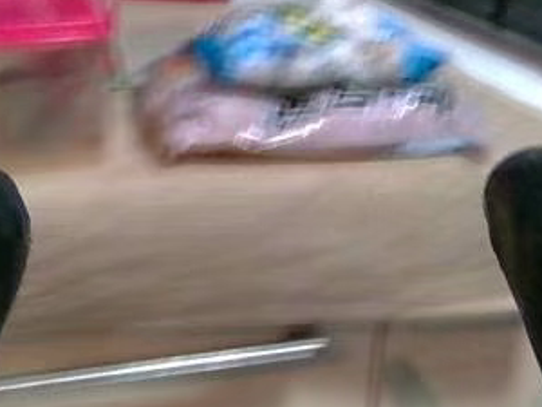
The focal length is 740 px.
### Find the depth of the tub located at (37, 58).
Roughly 30.4 centimeters from the viewpoint.

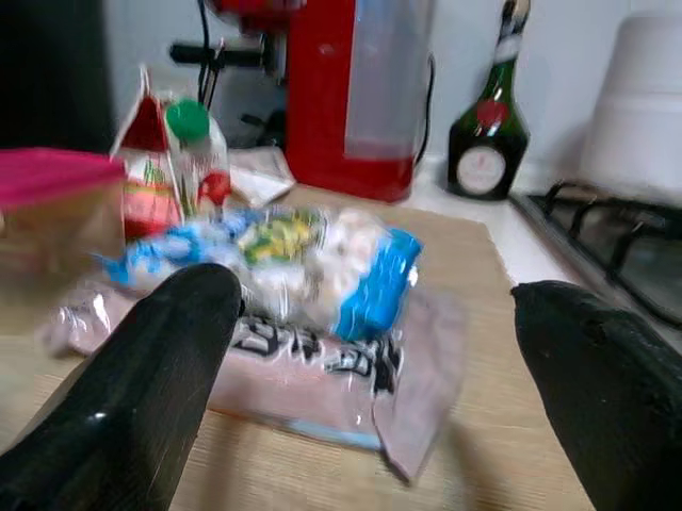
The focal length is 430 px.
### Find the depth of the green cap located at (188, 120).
Roughly 28.0 centimeters from the viewpoint.

